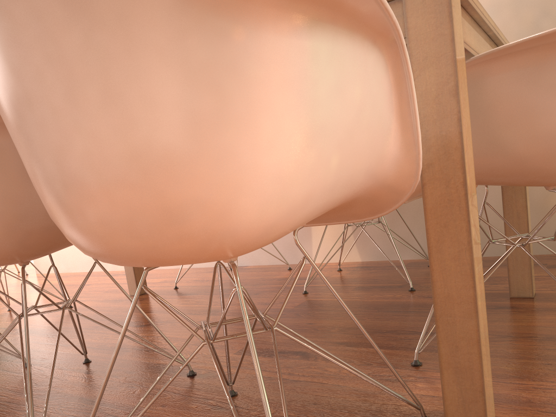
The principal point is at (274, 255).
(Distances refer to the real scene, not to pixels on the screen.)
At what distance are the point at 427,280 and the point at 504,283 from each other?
320mm

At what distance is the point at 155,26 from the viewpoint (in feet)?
1.62

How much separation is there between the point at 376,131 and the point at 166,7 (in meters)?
0.37

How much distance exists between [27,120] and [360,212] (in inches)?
22.5

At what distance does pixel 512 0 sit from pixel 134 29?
226cm

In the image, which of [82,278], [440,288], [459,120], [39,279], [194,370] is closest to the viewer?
[459,120]

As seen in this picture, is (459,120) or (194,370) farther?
(194,370)

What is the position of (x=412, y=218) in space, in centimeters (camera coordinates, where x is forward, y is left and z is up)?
(259, -75, 20)

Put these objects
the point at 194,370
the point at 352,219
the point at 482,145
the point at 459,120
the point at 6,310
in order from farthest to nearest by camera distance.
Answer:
the point at 6,310 → the point at 194,370 → the point at 482,145 → the point at 352,219 → the point at 459,120

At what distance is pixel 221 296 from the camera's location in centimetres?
103

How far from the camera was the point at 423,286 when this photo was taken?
2020mm

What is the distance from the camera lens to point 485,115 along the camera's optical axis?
1020 millimetres

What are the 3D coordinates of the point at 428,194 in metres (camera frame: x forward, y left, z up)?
(0.83, -0.27, 0.11)

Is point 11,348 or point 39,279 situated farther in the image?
point 39,279

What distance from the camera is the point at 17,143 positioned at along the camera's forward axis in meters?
0.66

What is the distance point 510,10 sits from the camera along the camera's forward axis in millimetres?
2170

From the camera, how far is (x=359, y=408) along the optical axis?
1049 mm

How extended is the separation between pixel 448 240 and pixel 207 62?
53 cm

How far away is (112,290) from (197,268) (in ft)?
2.13

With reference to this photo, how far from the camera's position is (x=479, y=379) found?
0.85m

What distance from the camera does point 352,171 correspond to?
728 mm

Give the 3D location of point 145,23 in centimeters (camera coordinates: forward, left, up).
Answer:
(49, 13, 24)
